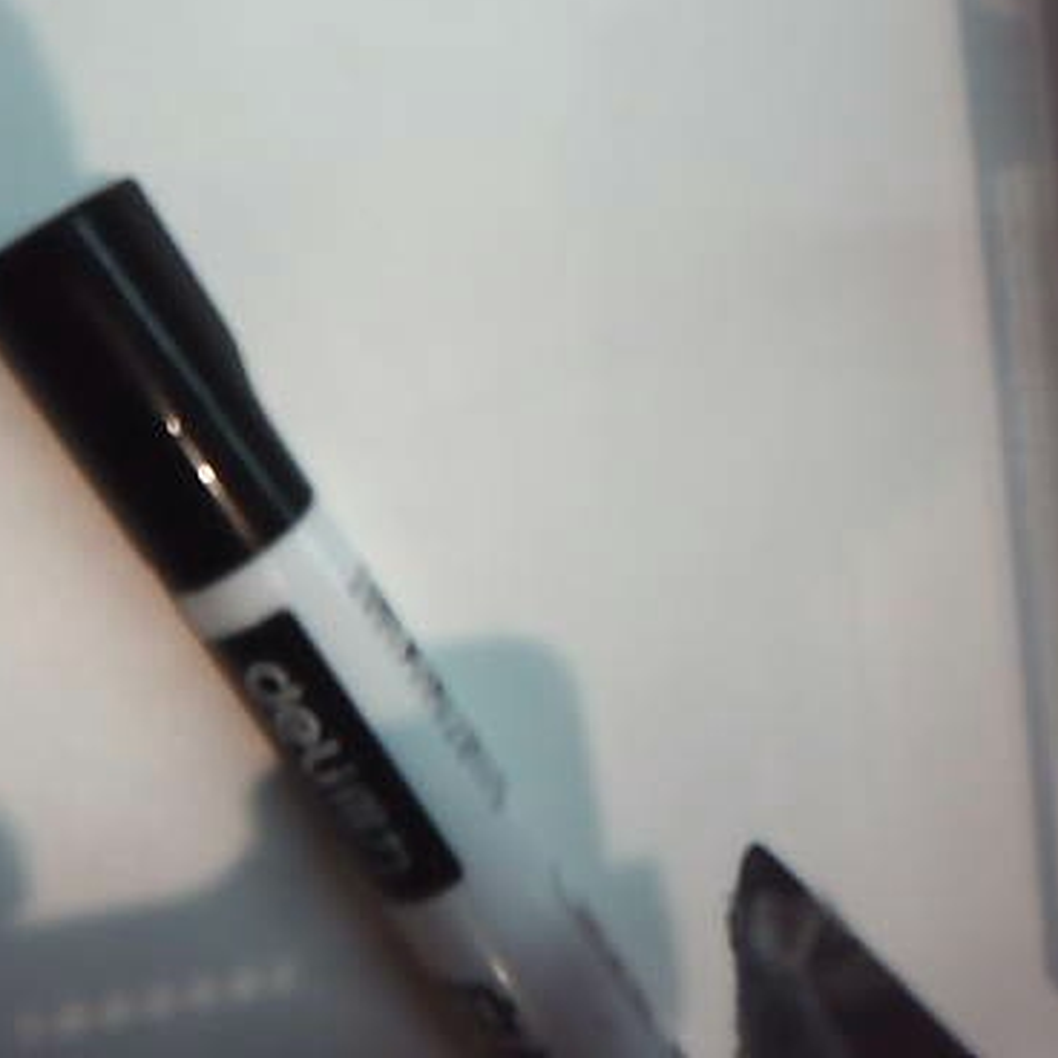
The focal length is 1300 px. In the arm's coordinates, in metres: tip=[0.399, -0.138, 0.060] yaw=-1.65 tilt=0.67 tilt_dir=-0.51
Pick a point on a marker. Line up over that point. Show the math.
Marker: at (248, 631)
Where the gripper would land: (177, 818)
Gap right in the picture ≈ 0.003 m
Gap up in the picture ≈ 0.017 m
Picture right, in the arm's axes = (cos(yaw), sin(yaw)) = (cos(-1.65), sin(-1.65)) = (-0.079, -0.997)
Picture up, in the arm's axes = (-sin(yaw), cos(yaw)) = (0.997, -0.079)
Move = gap right × picture right + gap up × picture up = 0.003 × (-0.079, -0.997) + 0.017 × (0.997, -0.079) = (0.017, -0.004) m
Target = tip + move = (0.399, -0.138) + (0.017, -0.004) = (0.416, -0.142) m
Distance to move = √(0.017² + (-0.004)²) = 0.017 m
Lined up to begin with (within 0.02 m)? 0.017 < 0.02, so yes
